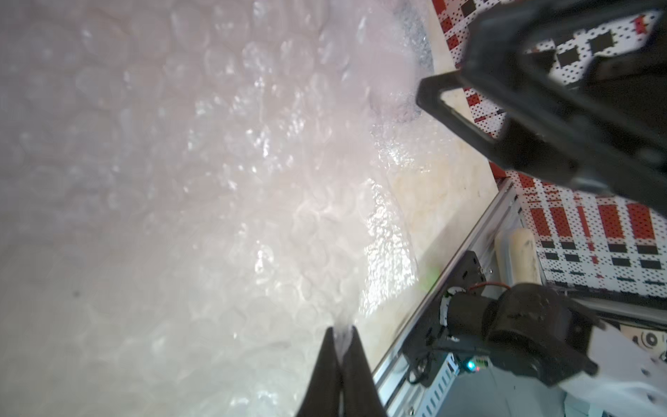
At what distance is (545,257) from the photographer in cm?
51.2

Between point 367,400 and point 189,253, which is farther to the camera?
point 189,253

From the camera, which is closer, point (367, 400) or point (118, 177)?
point (367, 400)

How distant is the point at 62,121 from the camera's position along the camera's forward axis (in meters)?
0.159

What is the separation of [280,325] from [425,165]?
0.897 feet

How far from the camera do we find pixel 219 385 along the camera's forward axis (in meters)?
0.199

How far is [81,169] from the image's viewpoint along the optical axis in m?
0.163

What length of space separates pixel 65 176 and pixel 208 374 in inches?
6.58

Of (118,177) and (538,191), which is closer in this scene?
(118,177)

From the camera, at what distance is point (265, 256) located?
0.221 meters

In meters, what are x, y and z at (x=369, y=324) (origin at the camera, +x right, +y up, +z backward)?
(0.043, -0.128, -0.281)

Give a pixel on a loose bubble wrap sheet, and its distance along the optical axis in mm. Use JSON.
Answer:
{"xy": [180, 180], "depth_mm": 191}

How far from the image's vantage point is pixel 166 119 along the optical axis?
18.8 centimetres

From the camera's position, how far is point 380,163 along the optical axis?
301 millimetres

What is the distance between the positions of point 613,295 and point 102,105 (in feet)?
2.595

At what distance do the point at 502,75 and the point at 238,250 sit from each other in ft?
0.679

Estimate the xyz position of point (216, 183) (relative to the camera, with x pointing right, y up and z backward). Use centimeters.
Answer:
(-9.9, 2.0, -20.4)

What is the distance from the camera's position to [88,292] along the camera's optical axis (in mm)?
163
